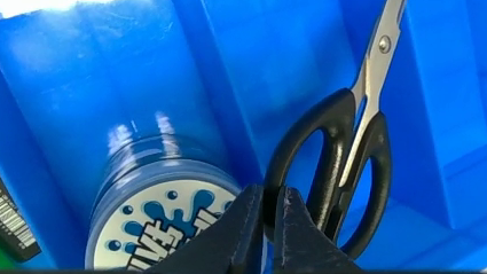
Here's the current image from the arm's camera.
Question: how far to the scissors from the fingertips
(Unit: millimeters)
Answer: About 39 millimeters straight-line.

